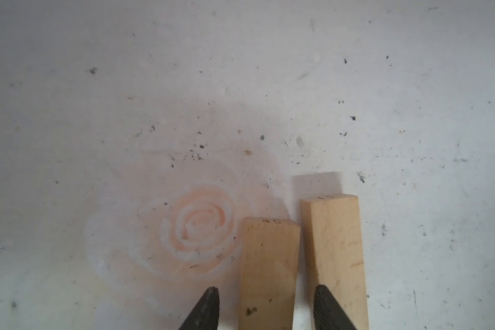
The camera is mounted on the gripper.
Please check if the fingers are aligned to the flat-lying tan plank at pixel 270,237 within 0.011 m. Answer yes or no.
No
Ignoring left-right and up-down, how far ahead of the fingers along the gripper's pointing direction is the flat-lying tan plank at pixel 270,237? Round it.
About 0.01 m
